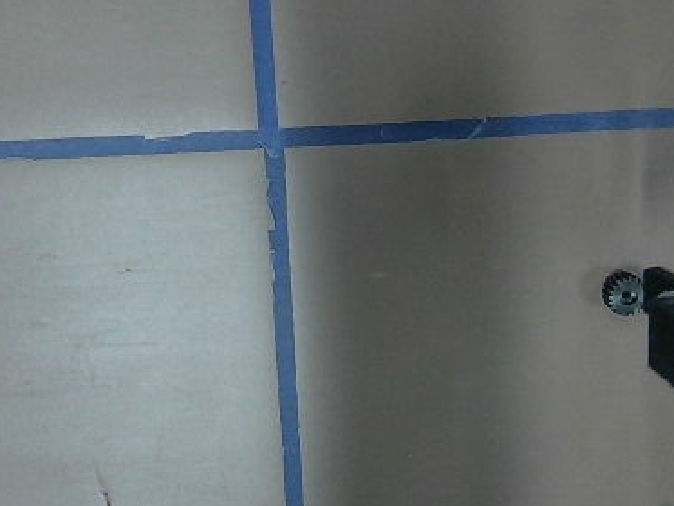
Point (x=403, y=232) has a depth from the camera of 0.432 metres.
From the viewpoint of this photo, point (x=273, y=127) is 0.417 metres away.
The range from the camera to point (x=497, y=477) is 0.468 metres.
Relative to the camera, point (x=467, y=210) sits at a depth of 0.430 metres.
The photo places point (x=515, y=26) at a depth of 0.407 metres.
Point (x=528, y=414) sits 0.459 metres from the camera.
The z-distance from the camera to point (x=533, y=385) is 0.455 metres.
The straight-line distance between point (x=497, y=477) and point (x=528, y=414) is 0.041 metres.
